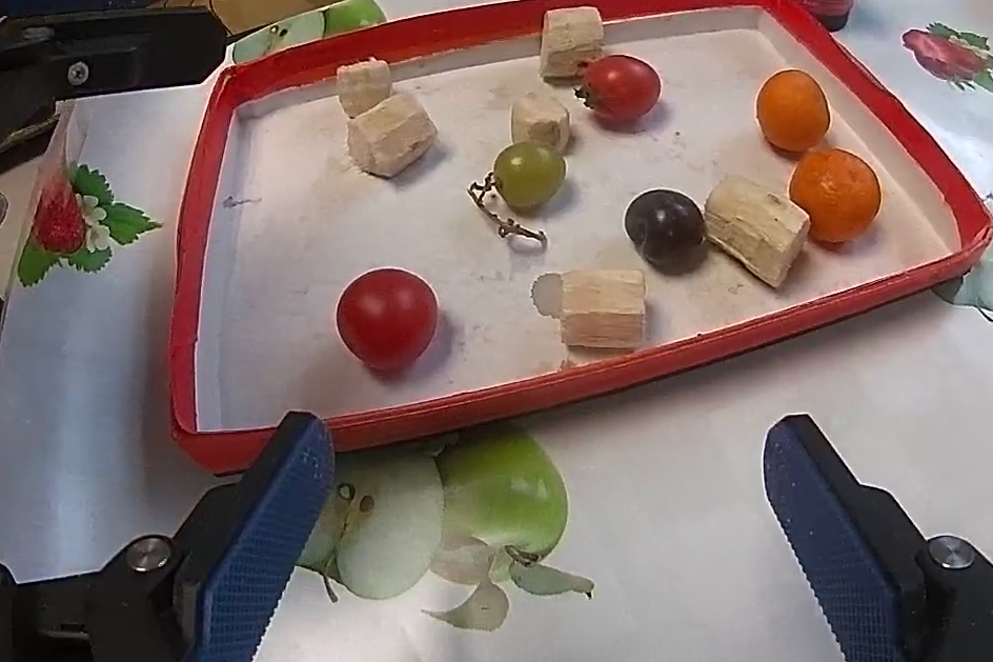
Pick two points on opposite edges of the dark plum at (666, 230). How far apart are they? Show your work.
Actual size ≈ 2.7 cm
Edges: (634, 247), (702, 213)
Size in the image = sqrt((702 - 634)^2 + (247 - 213)^2) = 76 px
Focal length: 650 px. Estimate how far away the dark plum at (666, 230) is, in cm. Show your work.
Distance = focal length * actual size / size in the image = 650 * 2.7 / 76 = 23.1 cm
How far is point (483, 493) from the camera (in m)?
0.183
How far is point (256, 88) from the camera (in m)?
0.295
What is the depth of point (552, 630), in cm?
15.5
